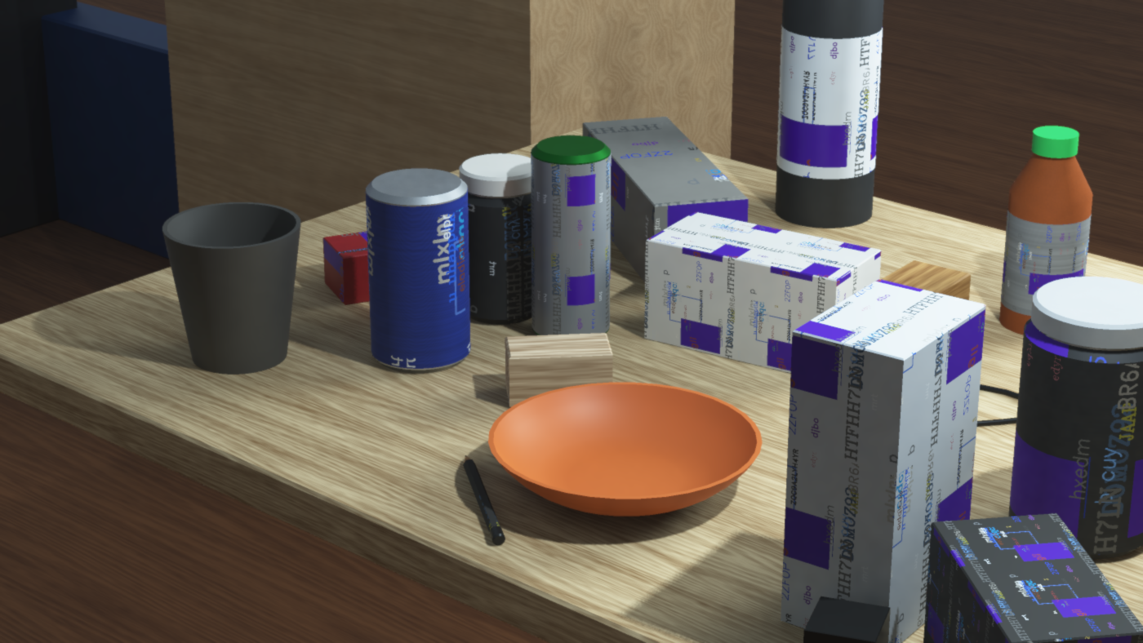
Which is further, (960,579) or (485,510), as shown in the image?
(485,510)

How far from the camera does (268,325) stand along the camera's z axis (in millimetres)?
1468

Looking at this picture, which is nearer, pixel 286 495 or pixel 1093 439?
pixel 1093 439

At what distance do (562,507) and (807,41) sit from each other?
0.534 m

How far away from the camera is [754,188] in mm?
1826

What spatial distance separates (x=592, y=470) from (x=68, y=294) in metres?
2.060

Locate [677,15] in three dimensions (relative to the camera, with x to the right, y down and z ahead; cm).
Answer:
(11.6, -33.6, 247.9)

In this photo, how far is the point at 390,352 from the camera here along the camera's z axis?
147.4cm

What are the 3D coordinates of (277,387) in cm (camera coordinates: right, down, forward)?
(-19.0, 4.2, 145.8)

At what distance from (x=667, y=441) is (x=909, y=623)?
249mm

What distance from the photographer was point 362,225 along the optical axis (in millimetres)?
1743

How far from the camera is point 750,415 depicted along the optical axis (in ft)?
4.649

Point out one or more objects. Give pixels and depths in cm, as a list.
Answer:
- jar (499, 237): 152.6 cm
- bottle (1044, 223): 150.5 cm

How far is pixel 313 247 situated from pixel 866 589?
684 mm

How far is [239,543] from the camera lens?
2547mm

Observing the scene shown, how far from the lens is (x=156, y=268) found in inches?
132.12

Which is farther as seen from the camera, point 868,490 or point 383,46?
point 383,46

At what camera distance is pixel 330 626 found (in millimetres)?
2376
